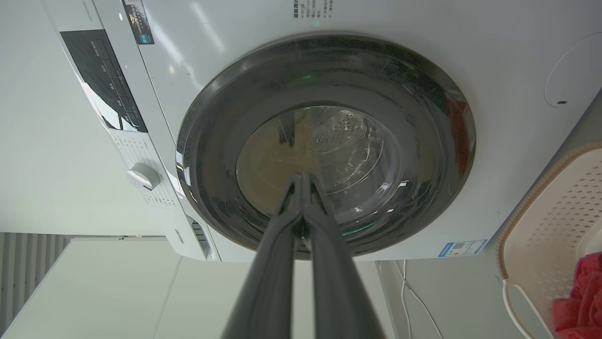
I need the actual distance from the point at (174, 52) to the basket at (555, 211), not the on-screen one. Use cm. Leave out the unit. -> 64.3
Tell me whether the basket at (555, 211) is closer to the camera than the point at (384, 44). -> no
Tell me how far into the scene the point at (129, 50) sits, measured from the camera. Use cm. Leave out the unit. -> 33.6
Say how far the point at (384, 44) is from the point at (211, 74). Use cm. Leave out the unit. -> 23.8
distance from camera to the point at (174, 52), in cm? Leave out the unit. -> 32.9
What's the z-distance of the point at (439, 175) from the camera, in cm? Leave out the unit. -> 38.5
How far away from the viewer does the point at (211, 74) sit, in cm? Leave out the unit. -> 33.6
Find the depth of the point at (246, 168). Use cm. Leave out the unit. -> 43.0
